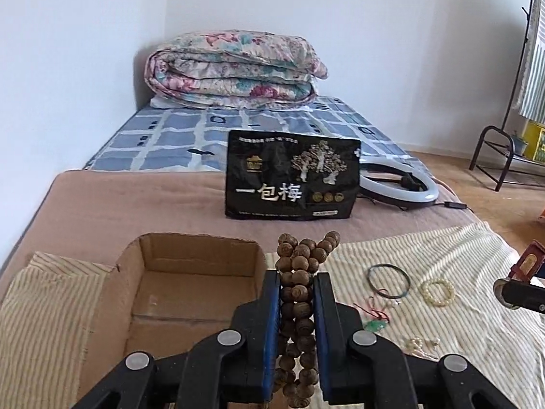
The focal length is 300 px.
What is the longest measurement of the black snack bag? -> 233 millimetres
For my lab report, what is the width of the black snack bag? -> 149 millimetres
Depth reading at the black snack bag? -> 500 millimetres
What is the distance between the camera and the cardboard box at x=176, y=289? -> 352 millimetres
